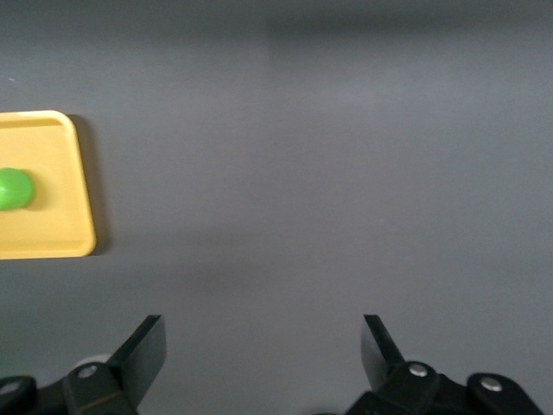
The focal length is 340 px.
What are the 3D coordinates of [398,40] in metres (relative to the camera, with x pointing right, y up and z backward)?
(0.195, 0.274, -0.539)

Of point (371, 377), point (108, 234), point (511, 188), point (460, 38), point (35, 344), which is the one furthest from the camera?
point (35, 344)

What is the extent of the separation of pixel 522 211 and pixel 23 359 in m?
1.04

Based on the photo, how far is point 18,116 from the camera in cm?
57.1

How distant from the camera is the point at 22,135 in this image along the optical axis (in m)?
0.60

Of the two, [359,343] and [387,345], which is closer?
[387,345]

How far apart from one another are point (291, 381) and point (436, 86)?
0.63 metres

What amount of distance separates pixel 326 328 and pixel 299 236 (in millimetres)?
199

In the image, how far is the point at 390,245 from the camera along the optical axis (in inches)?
24.26

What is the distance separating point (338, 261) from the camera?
0.63 meters

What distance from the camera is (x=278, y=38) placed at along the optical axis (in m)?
0.55

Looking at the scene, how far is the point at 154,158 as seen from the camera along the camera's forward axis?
23.68 inches

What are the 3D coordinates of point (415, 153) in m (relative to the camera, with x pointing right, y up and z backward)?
(0.236, 0.096, -0.577)

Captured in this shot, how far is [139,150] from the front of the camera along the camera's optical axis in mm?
600

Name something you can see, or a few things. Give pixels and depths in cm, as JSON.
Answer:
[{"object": "apple", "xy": [13, 188], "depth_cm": 57.5}]

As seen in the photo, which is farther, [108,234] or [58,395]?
[108,234]

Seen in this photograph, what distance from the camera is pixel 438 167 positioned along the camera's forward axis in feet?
1.90

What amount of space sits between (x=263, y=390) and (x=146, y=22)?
0.73m
